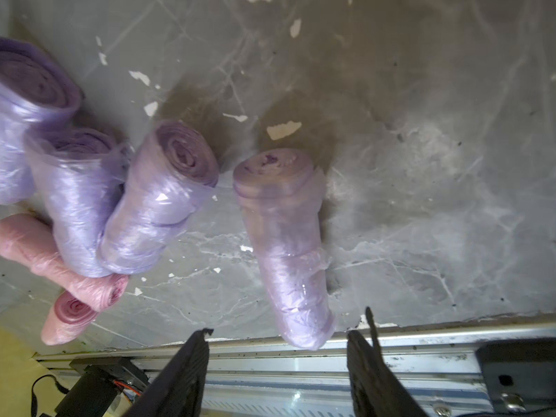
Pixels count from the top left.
farther from lens, point x=217, y=98 or point x=368, y=21 ... point x=217, y=98
point x=530, y=73 depth estimate ... 8.0 centimeters
point x=420, y=94 depth from viewpoint ... 9.0 centimeters
